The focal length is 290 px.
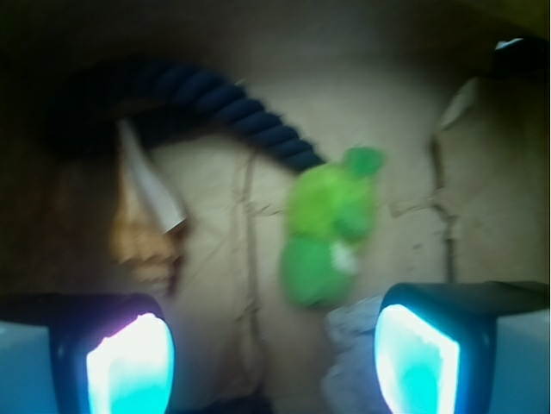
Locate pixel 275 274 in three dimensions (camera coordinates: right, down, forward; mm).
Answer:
(7, 32, 144)

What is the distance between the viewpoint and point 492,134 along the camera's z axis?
0.146 metres

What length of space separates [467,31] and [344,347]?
16.6 centimetres

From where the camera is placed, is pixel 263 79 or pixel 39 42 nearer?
pixel 39 42

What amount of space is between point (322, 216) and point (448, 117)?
8.7cm

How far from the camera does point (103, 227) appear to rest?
15.1 cm

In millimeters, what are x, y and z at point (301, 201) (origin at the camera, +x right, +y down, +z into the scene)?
(17, -4, 120)

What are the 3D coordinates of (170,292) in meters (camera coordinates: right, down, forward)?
(-0.047, 0.042, 0.143)

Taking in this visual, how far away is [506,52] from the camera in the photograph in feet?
0.445

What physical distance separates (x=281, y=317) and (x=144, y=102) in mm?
122

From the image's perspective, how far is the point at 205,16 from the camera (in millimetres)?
126

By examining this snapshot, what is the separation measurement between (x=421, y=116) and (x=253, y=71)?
0.098 metres

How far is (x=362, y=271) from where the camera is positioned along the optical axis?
0.144 metres

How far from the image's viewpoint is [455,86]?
0.155 metres

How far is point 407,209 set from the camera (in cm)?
14.8

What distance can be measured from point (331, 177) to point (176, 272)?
0.296 feet

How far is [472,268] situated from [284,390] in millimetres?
112

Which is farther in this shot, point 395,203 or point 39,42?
point 395,203

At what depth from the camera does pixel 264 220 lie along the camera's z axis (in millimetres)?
150

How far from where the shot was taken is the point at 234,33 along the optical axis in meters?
0.136
